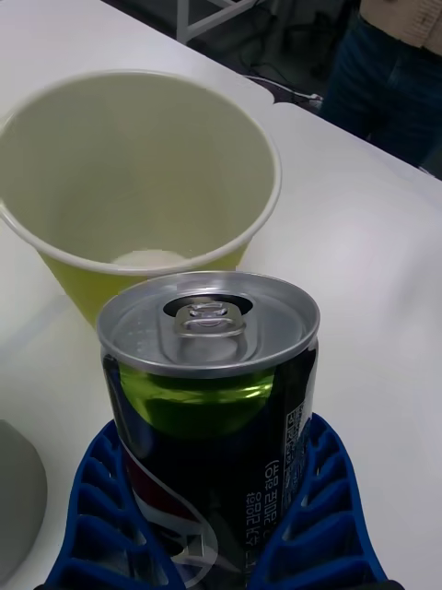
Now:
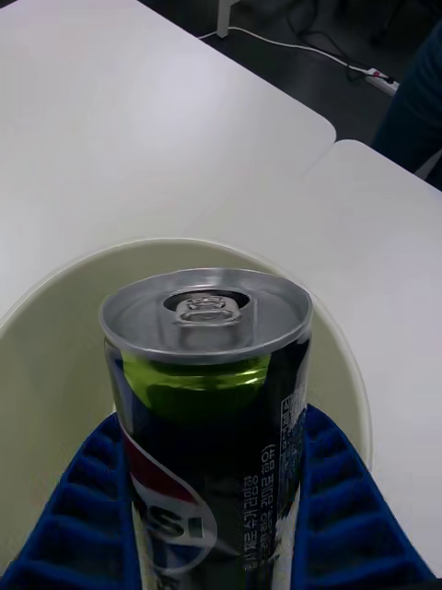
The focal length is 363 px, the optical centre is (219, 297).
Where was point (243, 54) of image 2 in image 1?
hidden
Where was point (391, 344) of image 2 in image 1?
[326, 242]
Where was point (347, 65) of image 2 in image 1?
[292, 92]
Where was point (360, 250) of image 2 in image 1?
[298, 178]
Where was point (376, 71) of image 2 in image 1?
[317, 96]
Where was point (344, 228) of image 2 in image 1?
[284, 163]
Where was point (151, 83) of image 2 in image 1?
[120, 58]
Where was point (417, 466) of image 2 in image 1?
[351, 327]
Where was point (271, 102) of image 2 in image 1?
[221, 76]
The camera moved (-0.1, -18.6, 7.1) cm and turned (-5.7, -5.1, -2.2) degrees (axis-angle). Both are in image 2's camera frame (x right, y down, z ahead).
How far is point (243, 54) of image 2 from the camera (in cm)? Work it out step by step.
Match in image 1: hidden, so can't triangulate
Estimated depth ≈ 191.0 cm
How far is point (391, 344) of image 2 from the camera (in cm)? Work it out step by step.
Match in image 1: (326, 242)
Lens distortion: small
With the camera's turn undone = (326, 242) rotated by (5.7, 5.1, 2.2) degrees = (368, 207)
Disparity in y = 207 - 344 = -137 px
Pixels from centre = 207 - 297 = -90 px
Depth = (focal length × move down - pixels from centre × move ahead) / disparity = (363 × (-18.6) - (-90) × 7.1) / (-137) = (-6751.8 - (-639)) / (-137) = -6112.8 / (-137) = 44.6 cm
